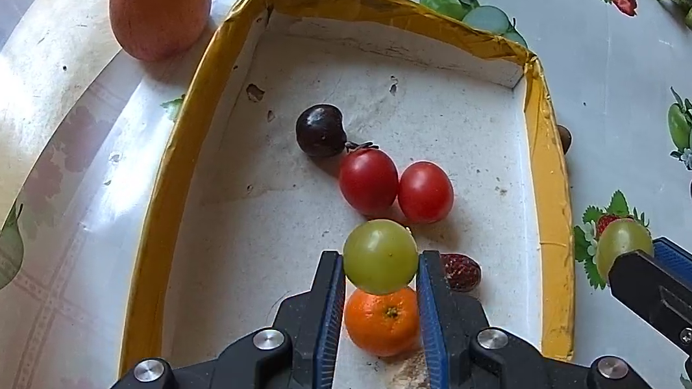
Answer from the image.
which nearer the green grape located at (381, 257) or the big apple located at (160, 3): The green grape.
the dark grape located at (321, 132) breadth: 25 millimeters.
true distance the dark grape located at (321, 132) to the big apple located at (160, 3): 120 millimeters.
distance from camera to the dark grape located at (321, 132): 198 millimeters.
